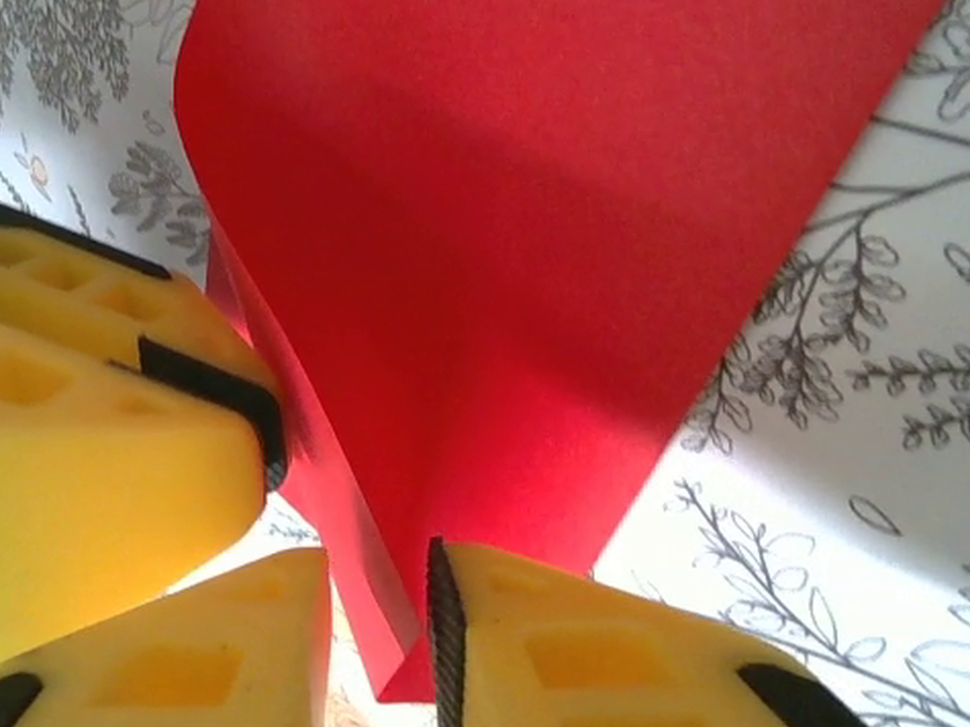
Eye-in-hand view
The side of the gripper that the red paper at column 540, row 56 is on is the right.
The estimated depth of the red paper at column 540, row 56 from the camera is 0.10 metres.
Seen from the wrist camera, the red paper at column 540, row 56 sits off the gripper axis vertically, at 0.05 metres up.
